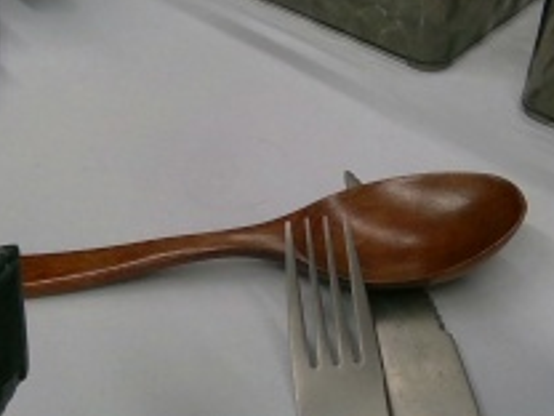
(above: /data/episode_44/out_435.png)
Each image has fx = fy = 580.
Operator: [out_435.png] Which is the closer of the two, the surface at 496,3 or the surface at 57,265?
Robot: The surface at 57,265
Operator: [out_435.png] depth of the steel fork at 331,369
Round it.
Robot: 16 centimetres
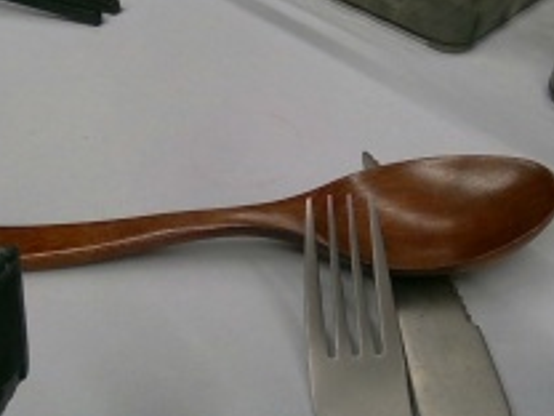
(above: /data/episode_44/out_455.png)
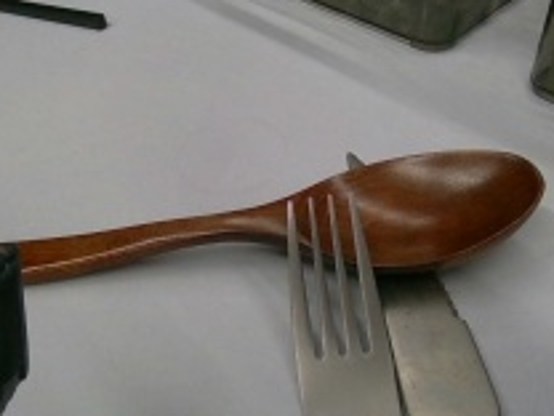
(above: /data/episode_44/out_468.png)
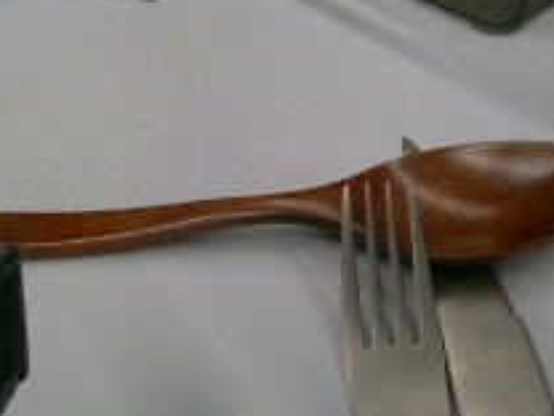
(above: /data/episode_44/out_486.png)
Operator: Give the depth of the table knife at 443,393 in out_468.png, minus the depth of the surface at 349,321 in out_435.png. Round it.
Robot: -3 centimetres
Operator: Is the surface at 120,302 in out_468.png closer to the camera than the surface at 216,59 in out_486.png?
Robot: Yes
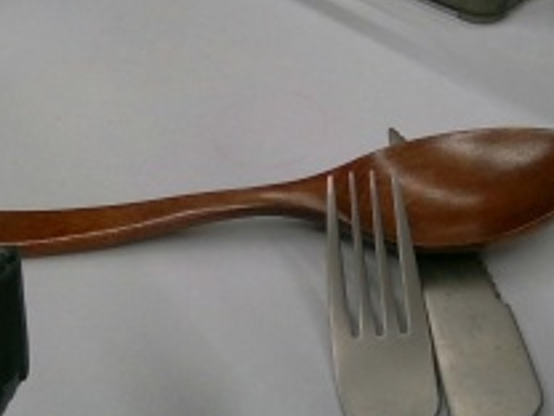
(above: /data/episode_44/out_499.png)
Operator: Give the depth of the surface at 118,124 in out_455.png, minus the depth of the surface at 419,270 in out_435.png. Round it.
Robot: 5 centimetres
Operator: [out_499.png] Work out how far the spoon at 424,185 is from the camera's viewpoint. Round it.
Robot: 15 centimetres
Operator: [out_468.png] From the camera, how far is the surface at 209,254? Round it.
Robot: 17 centimetres
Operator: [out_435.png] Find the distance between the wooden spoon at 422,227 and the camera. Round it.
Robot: 16 centimetres
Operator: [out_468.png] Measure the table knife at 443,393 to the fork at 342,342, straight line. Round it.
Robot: 3 centimetres
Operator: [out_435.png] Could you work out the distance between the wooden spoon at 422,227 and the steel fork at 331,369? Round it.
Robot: 5 centimetres
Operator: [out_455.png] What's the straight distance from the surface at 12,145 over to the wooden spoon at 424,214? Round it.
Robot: 15 centimetres
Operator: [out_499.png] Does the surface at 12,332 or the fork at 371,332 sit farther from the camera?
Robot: The fork at 371,332
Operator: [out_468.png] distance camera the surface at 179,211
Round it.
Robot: 19 centimetres
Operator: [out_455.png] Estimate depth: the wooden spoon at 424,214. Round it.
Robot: 16 centimetres
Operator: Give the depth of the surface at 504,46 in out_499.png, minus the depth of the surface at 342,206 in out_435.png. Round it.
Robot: 4 centimetres
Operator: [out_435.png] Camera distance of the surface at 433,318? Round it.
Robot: 16 centimetres
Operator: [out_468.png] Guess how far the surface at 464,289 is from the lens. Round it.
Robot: 16 centimetres
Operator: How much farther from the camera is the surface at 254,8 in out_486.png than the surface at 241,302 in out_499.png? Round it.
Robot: 10 centimetres
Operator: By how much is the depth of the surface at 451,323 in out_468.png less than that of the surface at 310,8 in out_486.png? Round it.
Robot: 10 centimetres
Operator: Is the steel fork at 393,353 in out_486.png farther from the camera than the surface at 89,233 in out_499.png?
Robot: No
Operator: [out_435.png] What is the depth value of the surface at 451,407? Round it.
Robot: 15 centimetres
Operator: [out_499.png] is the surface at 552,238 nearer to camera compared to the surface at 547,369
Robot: No
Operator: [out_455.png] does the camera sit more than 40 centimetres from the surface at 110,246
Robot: No
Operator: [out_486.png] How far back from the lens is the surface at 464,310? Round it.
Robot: 15 centimetres
